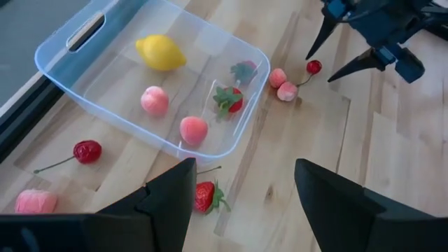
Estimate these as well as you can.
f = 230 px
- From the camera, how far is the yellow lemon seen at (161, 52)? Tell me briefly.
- Maybe 27.3 centimeters.
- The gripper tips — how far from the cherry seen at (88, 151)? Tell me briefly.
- Looks like 19.3 centimeters.
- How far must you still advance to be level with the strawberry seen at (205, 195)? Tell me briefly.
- 9.7 centimeters.
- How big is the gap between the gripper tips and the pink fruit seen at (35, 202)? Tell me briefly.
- Around 20.7 centimeters, I'd say.
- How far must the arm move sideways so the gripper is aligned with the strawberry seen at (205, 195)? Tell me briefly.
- Should be 3.1 centimeters left.
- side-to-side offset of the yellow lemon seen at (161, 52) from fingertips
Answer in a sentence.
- My estimate is 8.9 centimeters left.
